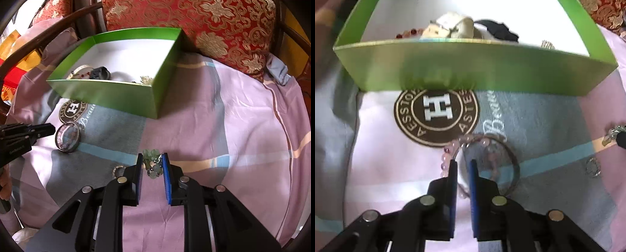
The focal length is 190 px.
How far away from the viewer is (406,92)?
0.584 ft

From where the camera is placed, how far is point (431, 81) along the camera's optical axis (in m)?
0.169

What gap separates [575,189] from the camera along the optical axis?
0.162 metres

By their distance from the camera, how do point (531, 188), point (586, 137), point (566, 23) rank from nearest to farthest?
point (531, 188), point (586, 137), point (566, 23)

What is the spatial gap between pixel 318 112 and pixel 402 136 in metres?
0.089

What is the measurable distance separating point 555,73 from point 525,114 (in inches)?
2.13

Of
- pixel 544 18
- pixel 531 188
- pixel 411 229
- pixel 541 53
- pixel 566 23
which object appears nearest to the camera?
pixel 411 229

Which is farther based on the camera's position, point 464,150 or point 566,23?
point 566,23

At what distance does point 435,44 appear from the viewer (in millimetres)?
122

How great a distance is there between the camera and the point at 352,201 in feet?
0.428

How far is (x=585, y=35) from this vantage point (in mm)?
190

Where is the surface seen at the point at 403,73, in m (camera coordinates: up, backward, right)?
(0.046, -0.151, -0.059)

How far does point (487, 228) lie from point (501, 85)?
14.5 cm

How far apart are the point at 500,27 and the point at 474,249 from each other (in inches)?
8.06

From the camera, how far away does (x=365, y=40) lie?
159 millimetres

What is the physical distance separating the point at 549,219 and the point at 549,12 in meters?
0.318

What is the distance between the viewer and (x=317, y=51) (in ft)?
0.383

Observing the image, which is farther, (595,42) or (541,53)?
(595,42)

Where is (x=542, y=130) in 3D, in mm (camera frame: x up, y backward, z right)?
(-5, -185, 76)

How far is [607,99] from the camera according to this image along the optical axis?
21.2cm

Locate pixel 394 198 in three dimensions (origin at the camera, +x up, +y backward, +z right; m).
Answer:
(-0.062, -0.139, -0.064)

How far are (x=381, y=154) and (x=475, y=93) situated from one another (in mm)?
111
